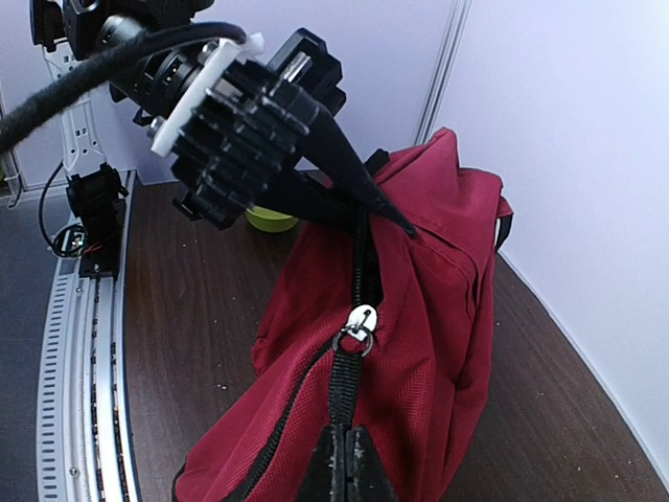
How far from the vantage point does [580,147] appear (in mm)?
517

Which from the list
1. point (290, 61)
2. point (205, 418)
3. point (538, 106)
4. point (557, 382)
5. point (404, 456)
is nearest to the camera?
point (404, 456)

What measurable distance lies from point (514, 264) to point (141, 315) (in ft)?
2.306

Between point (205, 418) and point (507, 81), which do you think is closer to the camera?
point (205, 418)

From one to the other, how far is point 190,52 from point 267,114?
0.109 meters

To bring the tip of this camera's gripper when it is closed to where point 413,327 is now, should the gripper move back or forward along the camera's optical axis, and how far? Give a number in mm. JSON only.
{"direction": "forward", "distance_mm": 45}

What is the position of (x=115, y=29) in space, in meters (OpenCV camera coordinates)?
(-0.120, -0.117, 0.137)

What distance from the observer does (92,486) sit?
261mm

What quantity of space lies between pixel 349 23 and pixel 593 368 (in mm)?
839

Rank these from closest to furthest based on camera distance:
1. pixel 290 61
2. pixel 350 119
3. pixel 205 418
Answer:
pixel 290 61
pixel 205 418
pixel 350 119

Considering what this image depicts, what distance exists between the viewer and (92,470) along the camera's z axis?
0.275 meters

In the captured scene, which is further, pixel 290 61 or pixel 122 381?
pixel 122 381

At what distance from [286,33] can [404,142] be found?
446mm

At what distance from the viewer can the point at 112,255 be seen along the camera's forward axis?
49.3cm

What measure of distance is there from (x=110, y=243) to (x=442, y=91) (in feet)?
2.708

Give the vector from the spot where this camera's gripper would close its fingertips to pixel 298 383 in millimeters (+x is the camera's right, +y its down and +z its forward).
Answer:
(-16, -8, 23)

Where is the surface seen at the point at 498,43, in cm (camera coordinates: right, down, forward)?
(34.7, -45.1, 63.6)

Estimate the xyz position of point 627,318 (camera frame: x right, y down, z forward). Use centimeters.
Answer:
(49.1, 11.9, 45.9)

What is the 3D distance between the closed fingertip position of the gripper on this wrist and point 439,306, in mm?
98

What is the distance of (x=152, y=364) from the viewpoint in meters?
0.395

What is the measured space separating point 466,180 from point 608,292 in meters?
0.459

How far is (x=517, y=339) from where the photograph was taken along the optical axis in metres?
0.534

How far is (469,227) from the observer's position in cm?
20.7

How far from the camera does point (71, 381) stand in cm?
34.2

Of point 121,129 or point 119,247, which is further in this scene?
point 121,129

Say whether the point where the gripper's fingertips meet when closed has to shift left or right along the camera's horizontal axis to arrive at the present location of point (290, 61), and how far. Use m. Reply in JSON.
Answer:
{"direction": "left", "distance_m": 0.023}

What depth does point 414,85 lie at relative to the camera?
820 mm
